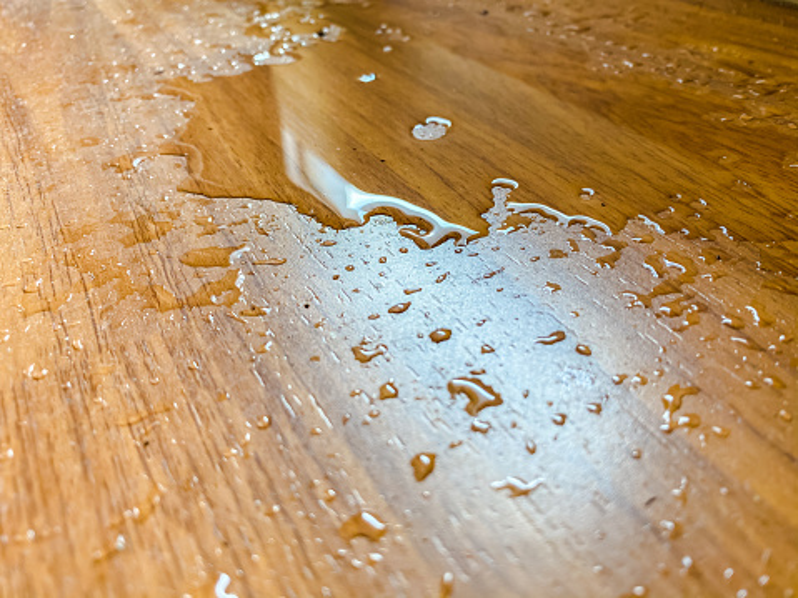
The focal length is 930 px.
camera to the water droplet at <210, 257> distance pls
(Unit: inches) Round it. ~12 inches
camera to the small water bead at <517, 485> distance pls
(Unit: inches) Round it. ~9 inches
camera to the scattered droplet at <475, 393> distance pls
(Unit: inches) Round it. ~10 inches
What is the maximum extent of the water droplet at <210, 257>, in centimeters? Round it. ~2 centimeters
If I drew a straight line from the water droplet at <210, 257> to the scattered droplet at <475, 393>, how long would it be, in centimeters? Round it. ~10 centimeters
